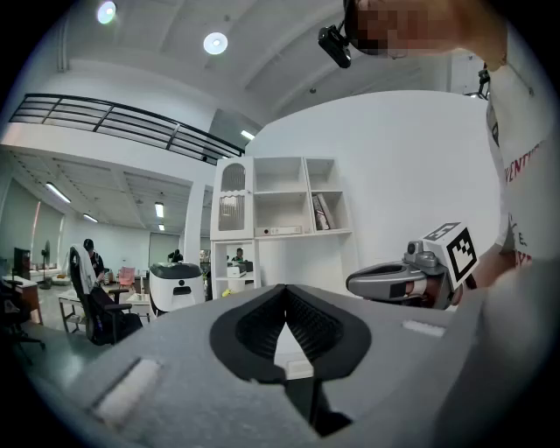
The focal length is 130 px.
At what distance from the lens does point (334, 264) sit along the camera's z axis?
112.2 centimetres

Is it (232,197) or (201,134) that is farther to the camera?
(201,134)

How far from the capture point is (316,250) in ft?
4.208

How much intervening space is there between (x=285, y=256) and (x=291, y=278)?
0.867 ft

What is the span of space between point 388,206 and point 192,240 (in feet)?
7.819

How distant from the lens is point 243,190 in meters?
0.890

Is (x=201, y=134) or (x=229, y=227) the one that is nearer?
(x=229, y=227)

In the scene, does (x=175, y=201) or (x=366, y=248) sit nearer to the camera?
(x=366, y=248)

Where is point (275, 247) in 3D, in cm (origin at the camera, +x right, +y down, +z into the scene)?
(-7.8, 33.0, 167.8)

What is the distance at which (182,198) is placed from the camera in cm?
267.1

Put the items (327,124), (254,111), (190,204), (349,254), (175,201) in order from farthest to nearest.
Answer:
(254,111) > (175,201) > (190,204) > (327,124) > (349,254)

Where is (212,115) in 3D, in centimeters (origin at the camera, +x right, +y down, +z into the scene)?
(-172.5, -267.1, 254.2)

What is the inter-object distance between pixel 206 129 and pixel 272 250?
3025 mm

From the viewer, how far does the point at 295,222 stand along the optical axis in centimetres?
111.9

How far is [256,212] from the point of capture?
1.018 m

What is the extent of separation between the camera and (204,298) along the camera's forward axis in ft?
3.647

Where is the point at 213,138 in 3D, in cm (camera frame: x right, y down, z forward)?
(-148.4, -181.1, 241.2)

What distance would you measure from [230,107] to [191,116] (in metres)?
1.137

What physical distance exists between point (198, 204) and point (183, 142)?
136.3 centimetres

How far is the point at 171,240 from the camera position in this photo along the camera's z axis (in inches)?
178.17

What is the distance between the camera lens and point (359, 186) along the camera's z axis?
89.6 centimetres

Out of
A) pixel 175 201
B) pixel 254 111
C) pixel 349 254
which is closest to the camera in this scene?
pixel 349 254

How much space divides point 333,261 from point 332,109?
169.8cm
